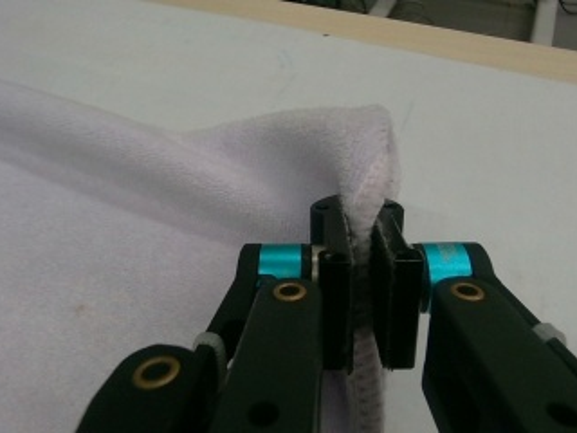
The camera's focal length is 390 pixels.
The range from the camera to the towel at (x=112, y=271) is 0.155 m.
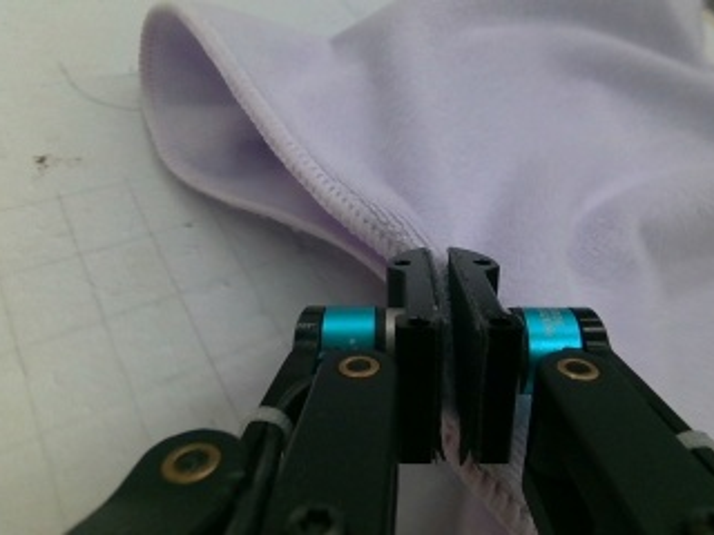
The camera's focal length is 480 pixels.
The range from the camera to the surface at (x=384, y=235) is 0.116 m.
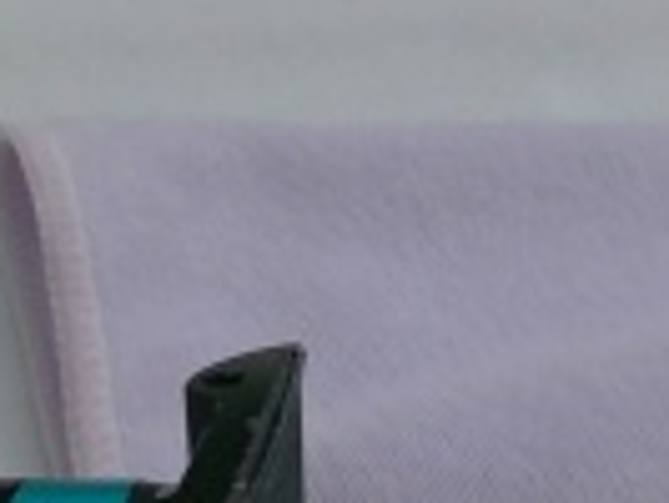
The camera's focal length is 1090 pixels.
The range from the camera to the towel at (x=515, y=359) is 0.187 m.
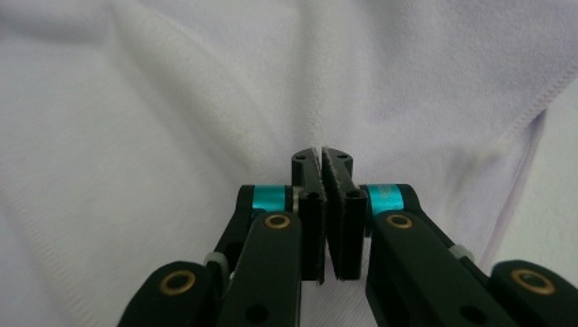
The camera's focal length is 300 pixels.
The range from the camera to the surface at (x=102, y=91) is 0.179 m.
